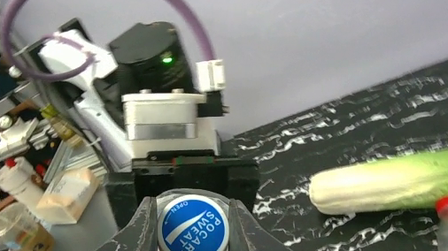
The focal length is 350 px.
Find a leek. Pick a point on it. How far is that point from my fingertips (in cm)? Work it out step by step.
Where the fingertips would meet: pixel (198, 208), depth ~ 14.9 cm
Leek: pixel (410, 181), depth ~ 47.5 cm
Ahead = object depth - fingertip depth = 47.5 - 14.9 = 32.6 cm
Right of the fingertips ~ 28.8 cm
Down from the fingertips ~ 0.7 cm
Distance = sqrt(ahead**2 + right**2 + down**2) = sqrt(32.6**2 + 28.8**2 + 0.7**2) = 43.5 cm
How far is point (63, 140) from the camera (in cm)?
125.8
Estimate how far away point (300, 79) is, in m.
0.802
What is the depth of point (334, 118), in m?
0.741
